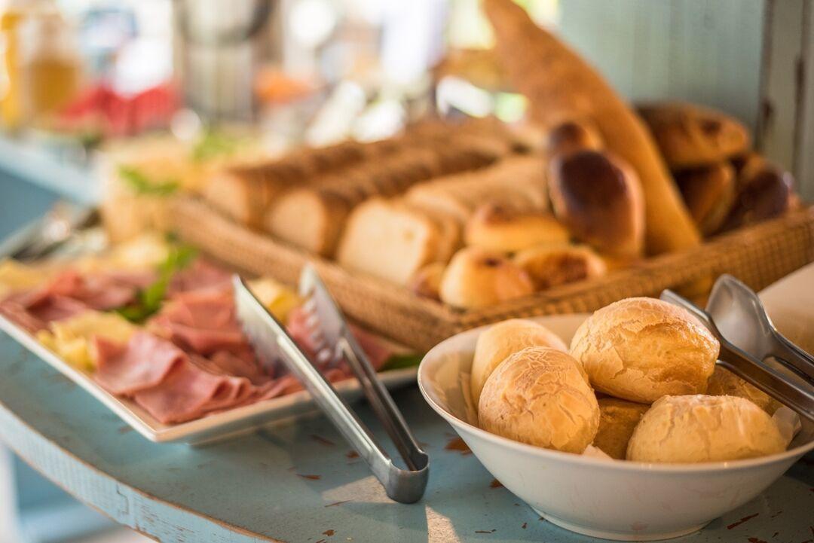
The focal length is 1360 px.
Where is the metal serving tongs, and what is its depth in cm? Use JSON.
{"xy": [325, 392], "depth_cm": 87.4}
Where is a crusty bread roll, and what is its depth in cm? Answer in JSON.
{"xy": [704, 430], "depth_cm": 74.8}
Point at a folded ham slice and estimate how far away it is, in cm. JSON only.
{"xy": [135, 362], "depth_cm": 99.2}
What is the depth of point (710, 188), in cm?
126.4
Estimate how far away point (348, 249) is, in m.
1.24
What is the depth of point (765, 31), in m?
1.32
